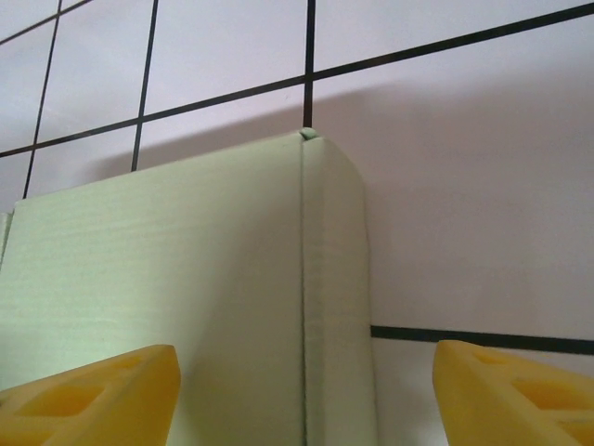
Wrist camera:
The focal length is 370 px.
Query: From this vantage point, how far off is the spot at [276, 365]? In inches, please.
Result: 3.5 inches.
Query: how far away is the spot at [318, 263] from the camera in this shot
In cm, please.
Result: That's 9.3 centimetres.
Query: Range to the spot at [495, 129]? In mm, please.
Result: The camera is 117 millimetres from the spot at [495, 129].
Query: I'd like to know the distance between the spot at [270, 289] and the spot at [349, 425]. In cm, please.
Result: I get 4.2 centimetres.
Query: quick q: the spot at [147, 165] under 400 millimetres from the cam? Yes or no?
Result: yes
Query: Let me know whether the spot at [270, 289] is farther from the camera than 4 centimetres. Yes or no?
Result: yes
